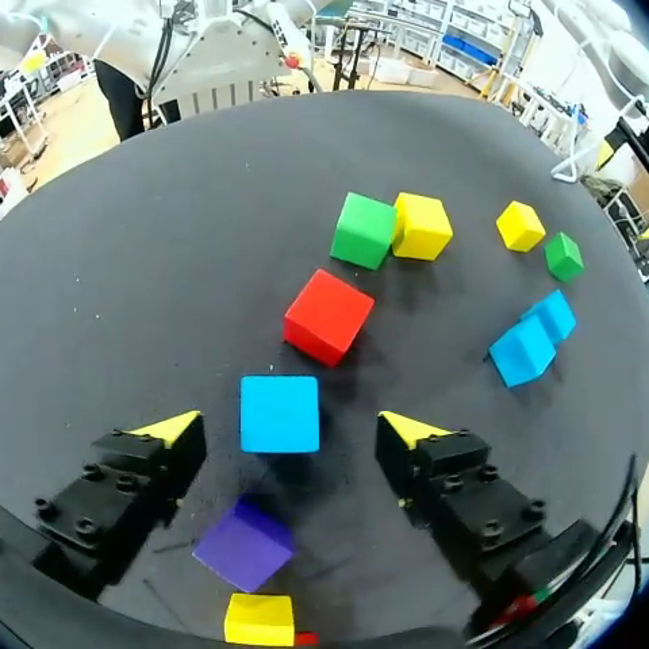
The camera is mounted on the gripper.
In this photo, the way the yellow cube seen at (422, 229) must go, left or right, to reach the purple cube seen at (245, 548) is left.
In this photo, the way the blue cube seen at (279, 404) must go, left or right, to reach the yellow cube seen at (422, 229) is right.
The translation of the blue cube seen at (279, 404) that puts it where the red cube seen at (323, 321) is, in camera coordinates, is 1.8 cm to the right, 3.1 cm up and 1.6 cm forward.
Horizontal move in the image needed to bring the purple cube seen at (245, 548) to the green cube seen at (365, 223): right.
